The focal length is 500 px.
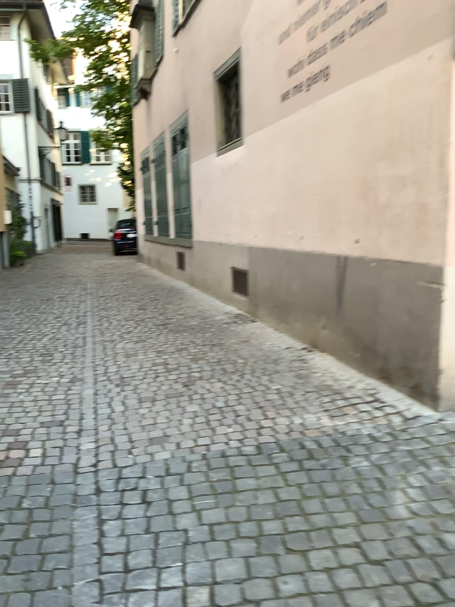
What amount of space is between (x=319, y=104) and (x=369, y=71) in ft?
2.35

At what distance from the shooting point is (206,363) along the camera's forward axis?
14.4 ft

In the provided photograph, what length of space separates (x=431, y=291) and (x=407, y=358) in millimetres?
502

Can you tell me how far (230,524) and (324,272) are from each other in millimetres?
2710

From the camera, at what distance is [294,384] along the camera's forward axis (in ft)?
12.4

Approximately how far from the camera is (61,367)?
434 cm

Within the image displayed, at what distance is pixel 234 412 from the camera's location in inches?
130

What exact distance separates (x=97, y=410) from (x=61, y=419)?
253 millimetres

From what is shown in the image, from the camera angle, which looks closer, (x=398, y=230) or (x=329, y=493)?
(x=329, y=493)

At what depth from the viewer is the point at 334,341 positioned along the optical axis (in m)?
4.28

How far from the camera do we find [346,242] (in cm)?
405

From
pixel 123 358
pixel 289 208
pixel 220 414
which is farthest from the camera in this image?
pixel 289 208

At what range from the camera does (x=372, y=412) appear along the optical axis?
314cm

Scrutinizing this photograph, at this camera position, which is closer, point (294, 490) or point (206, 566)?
point (206, 566)

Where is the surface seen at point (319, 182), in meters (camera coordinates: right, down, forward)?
(0.81, -0.99, 4.36)

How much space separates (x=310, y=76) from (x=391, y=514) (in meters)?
3.66

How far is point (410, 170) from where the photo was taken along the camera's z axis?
10.6 feet

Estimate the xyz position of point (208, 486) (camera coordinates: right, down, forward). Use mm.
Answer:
(-86, 909, 2418)

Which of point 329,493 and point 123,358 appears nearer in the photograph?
point 329,493

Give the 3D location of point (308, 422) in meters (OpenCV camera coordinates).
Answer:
(0.50, 0.77, 3.09)

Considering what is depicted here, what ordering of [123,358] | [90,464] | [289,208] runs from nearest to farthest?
[90,464], [123,358], [289,208]

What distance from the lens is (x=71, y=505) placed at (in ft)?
7.50

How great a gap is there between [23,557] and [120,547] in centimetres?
36
